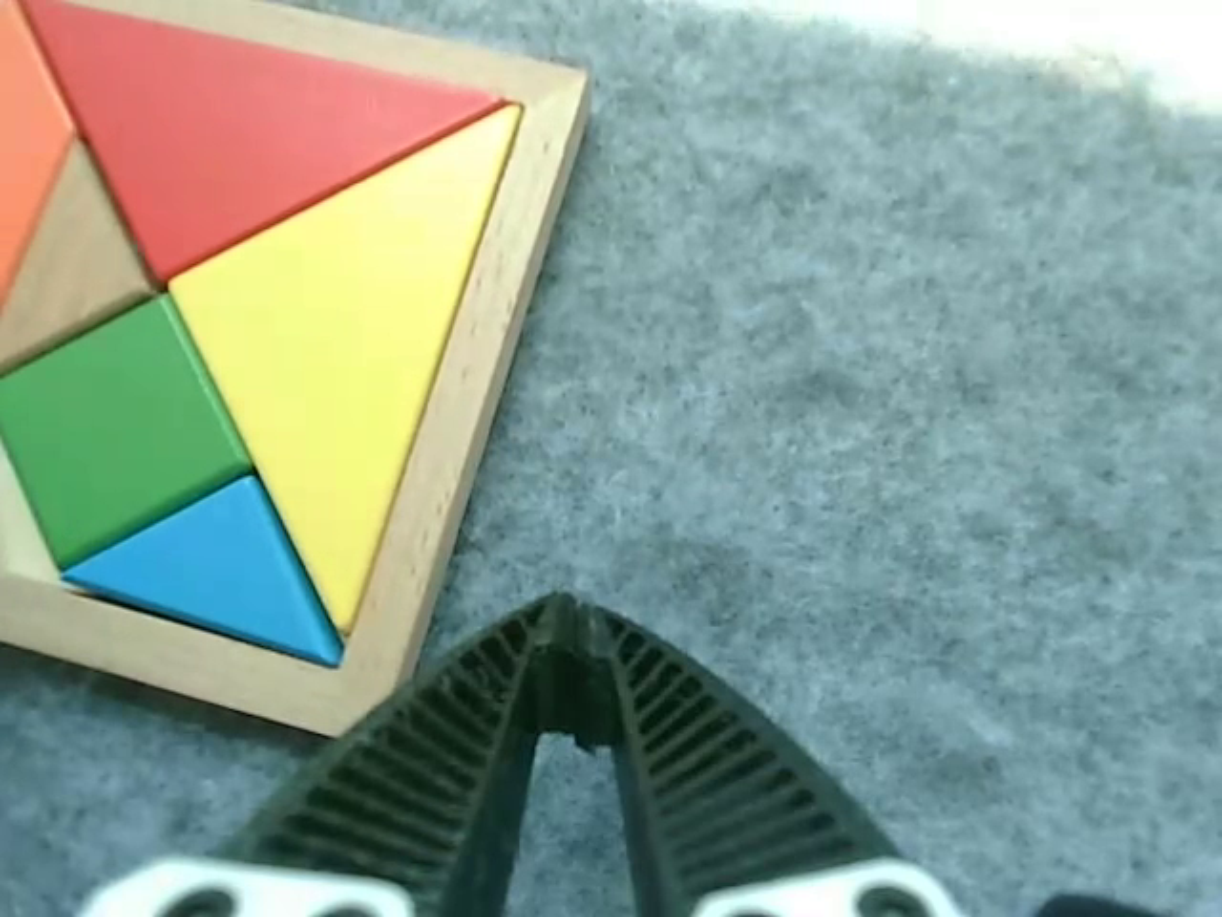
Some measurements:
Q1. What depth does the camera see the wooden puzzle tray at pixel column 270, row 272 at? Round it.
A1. 6 inches

